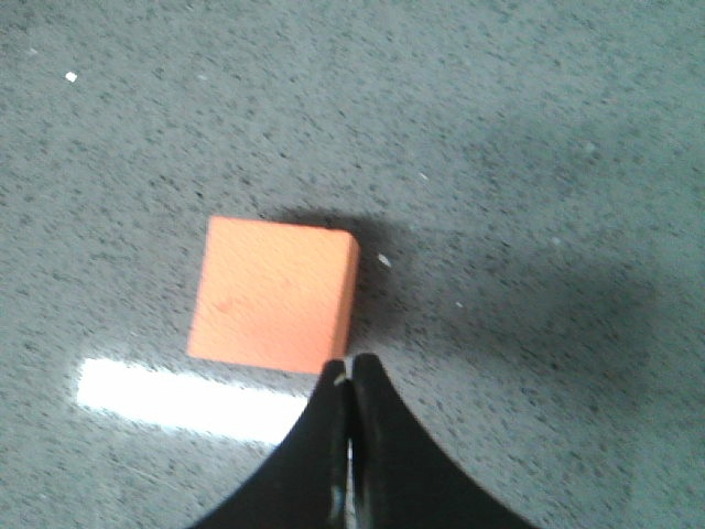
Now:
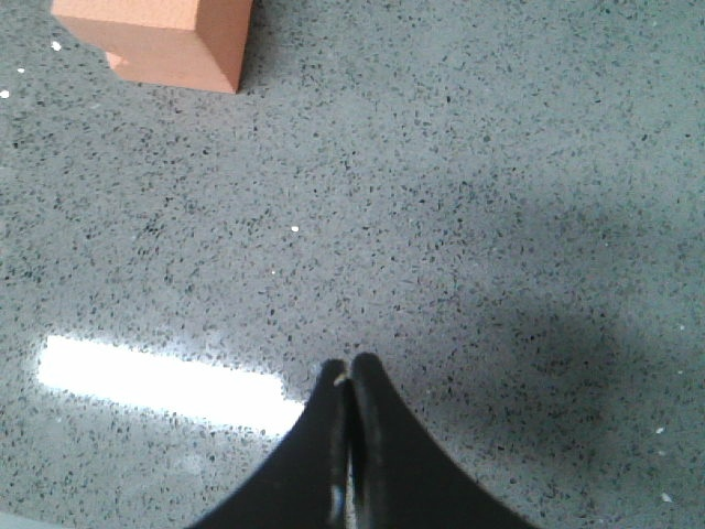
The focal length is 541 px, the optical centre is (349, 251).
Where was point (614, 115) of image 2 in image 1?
out of view
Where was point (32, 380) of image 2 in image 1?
out of view
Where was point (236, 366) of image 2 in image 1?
out of view
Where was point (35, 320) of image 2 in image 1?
out of view
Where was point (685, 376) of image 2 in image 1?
out of view
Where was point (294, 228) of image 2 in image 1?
hidden
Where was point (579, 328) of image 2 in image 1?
out of view
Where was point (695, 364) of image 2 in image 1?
out of view
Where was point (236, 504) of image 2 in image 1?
on the gripper
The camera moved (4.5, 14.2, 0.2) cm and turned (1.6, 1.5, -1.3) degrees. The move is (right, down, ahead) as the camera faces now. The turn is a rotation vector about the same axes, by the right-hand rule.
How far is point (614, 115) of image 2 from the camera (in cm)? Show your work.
Match in image 1: out of view, so can't triangulate
Depth by eye: about 26.4 cm
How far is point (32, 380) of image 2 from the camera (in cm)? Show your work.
Match in image 1: out of view, so can't triangulate
Depth by eye: about 26.1 cm
